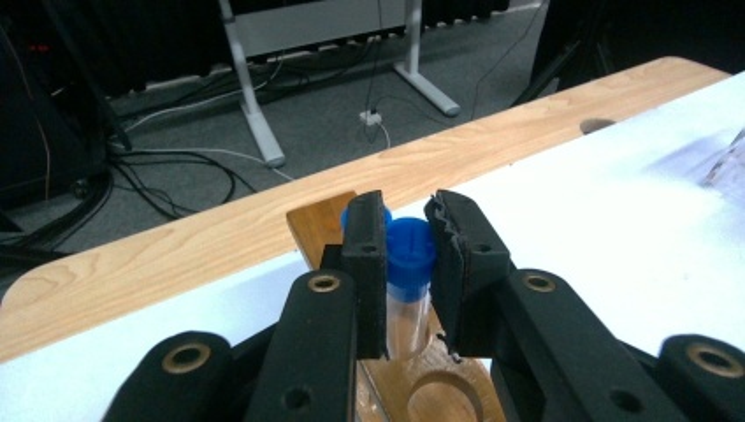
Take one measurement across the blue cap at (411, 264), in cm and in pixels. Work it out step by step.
Physical size ≈ 2.1 cm
Edge pixels: (411, 218), (411, 301)
Size in the image = 301 - 218 = 83 px
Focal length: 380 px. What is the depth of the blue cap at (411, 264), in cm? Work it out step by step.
Distance from the camera = focal length · physical size / size in the image = 380 · 2.1 / 83 = 9.6 cm
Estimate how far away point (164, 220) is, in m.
1.183
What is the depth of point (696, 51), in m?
1.033
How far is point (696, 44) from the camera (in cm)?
103.2
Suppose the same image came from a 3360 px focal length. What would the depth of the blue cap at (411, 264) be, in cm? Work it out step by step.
Distance from the camera = focal length · physical size / size in the image = 3360 · 2.1 / 83 = 85.0 cm
